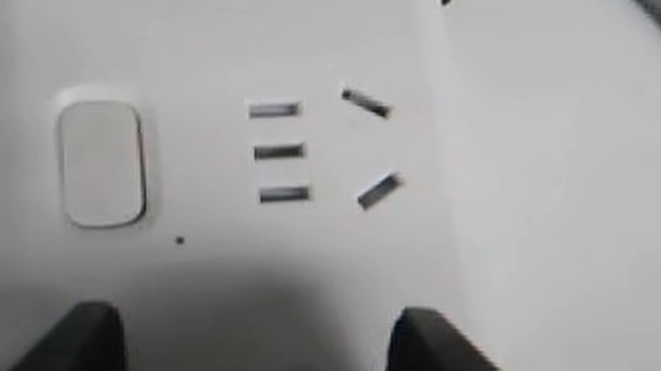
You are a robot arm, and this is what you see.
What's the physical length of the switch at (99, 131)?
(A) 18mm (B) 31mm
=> (A) 18mm
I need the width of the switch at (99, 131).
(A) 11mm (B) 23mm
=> (A) 11mm
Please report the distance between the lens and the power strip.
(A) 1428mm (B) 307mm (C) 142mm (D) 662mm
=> (C) 142mm
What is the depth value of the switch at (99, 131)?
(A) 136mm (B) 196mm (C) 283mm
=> (A) 136mm
